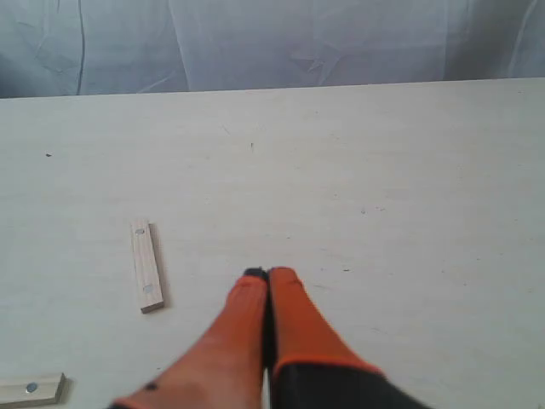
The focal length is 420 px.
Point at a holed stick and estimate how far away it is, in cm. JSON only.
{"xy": [146, 265], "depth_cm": 38.2}
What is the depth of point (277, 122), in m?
0.59
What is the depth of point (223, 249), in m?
0.39
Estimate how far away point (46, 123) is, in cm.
64.5
